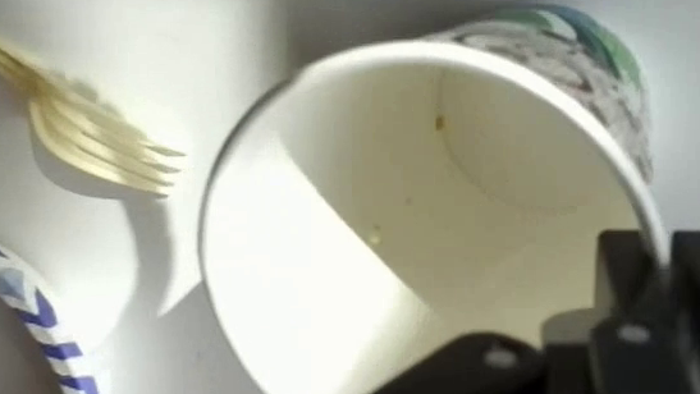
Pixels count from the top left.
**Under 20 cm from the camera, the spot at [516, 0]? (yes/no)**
no

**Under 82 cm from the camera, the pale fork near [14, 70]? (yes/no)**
yes

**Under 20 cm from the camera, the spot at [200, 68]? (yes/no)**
no

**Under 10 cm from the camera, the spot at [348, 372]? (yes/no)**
no

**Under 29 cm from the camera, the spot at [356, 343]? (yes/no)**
yes

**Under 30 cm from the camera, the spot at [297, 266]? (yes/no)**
yes

